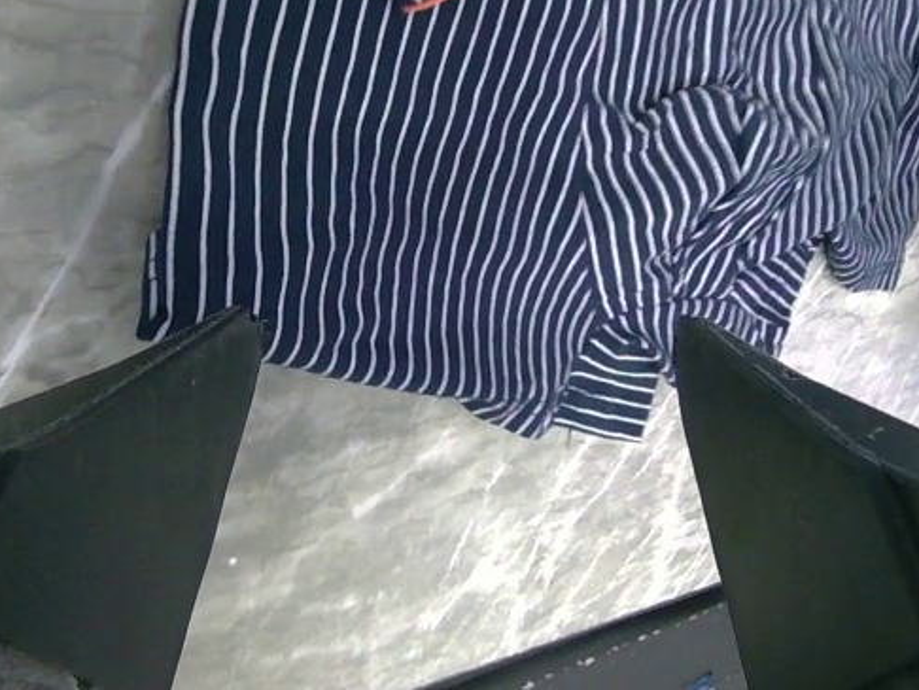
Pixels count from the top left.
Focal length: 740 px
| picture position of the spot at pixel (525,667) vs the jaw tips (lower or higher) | lower |
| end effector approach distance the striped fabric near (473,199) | 64 mm |
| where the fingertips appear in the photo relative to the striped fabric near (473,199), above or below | below |
